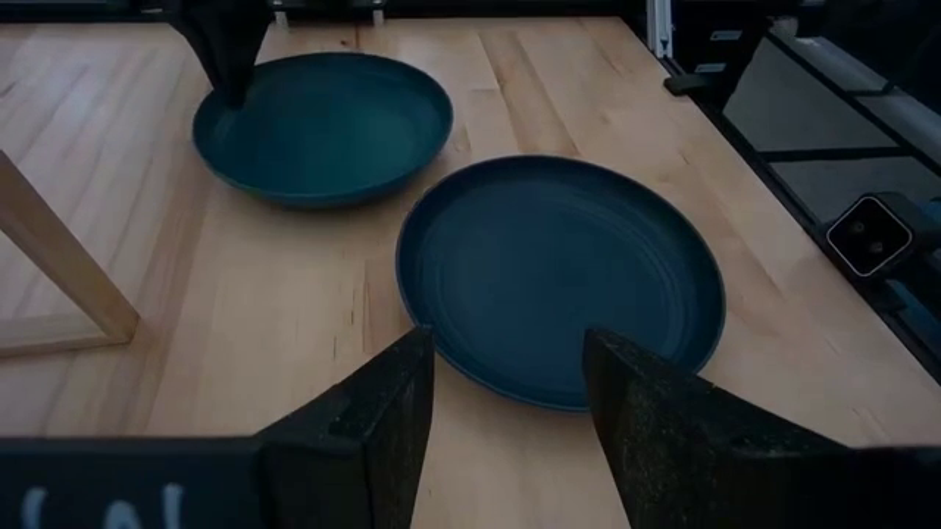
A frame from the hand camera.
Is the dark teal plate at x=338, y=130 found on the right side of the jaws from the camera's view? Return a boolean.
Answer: false
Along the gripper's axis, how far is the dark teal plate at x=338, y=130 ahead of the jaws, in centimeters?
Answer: 31.9 centimeters
